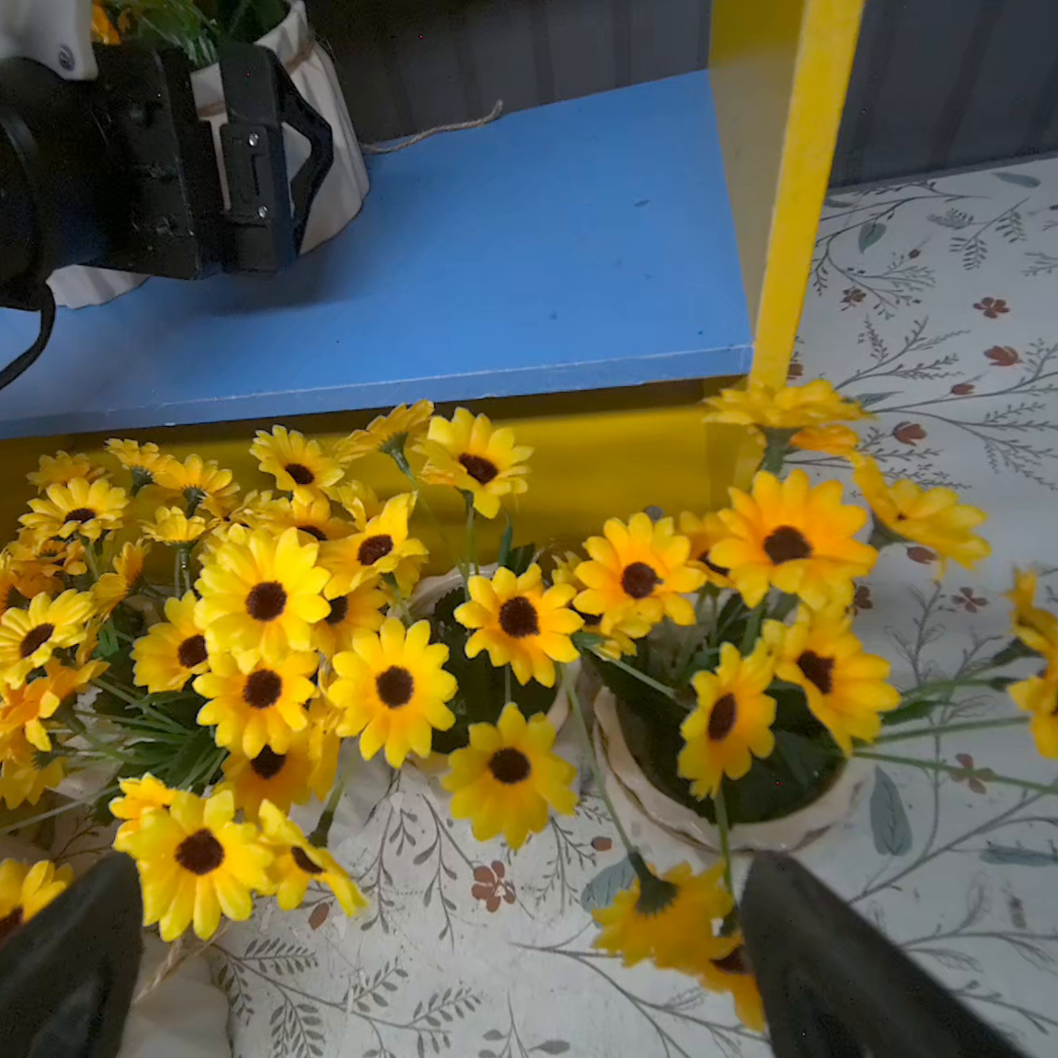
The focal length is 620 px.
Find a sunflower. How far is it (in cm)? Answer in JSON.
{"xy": [200, 854], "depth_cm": 16.4}
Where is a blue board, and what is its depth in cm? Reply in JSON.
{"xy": [531, 263], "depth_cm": 26.4}
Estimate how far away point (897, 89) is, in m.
0.439
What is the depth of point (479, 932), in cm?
25.9
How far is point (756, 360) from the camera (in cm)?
20.8
